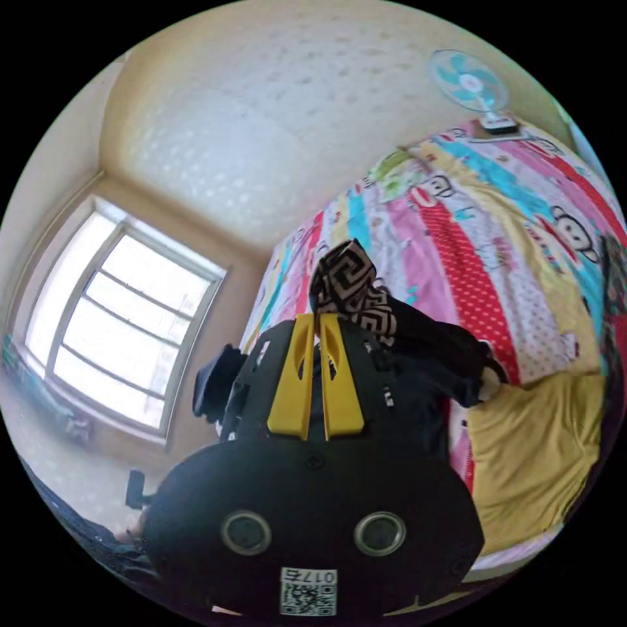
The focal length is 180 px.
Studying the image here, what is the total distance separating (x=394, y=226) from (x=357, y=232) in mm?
194

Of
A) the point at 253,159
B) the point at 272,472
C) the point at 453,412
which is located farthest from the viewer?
the point at 253,159

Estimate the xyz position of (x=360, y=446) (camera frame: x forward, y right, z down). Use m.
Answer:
(0.048, 0.015, 0.039)

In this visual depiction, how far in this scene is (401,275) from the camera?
0.492m

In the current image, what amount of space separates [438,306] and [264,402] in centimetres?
44.2

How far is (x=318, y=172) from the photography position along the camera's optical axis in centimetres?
95.8

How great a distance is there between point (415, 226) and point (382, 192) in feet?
1.192

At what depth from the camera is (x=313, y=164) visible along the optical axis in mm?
905

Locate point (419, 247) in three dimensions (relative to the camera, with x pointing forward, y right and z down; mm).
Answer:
(474, 322, -217)

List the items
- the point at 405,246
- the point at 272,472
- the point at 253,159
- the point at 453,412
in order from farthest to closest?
the point at 253,159 → the point at 405,246 → the point at 453,412 → the point at 272,472

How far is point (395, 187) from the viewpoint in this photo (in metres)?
0.651

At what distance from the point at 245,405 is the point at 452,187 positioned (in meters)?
0.798

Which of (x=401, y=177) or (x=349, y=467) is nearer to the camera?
(x=349, y=467)

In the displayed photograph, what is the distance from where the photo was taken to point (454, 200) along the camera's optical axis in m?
0.414

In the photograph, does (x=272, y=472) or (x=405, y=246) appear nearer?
(x=272, y=472)

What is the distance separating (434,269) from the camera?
410mm

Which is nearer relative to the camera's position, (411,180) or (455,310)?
(455,310)

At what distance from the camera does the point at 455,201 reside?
0.409 metres

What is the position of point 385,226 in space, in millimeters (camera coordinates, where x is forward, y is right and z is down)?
(641, 286, -371)

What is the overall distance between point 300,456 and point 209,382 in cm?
85.3

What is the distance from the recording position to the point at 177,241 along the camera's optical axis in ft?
4.730

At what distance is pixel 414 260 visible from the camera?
47.4 centimetres
